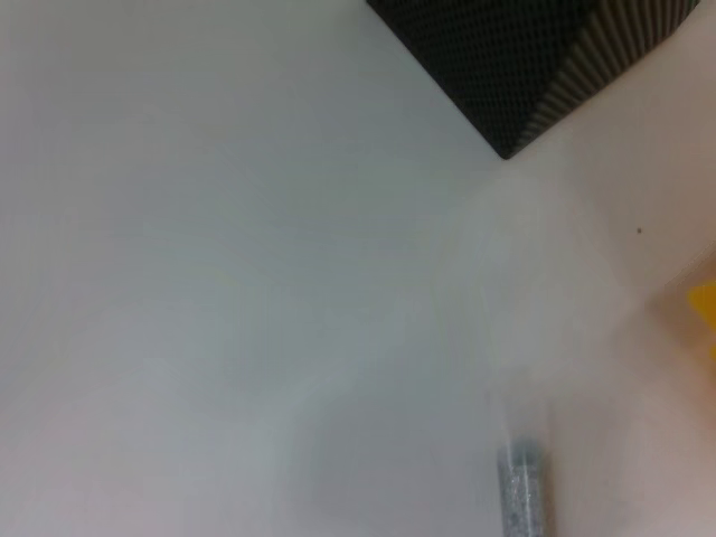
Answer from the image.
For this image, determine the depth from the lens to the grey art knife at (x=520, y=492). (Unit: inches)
The camera is 7.4 inches from the grey art knife at (x=520, y=492).
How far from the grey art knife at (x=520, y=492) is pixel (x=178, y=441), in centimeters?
Roughly 9.7 centimeters.
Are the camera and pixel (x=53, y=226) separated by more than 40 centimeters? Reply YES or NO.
NO
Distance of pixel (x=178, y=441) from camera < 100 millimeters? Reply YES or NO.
NO
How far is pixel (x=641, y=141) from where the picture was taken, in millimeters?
207 millimeters, roughly.
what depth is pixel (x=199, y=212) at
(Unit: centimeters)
Estimated at 20.5 centimeters.
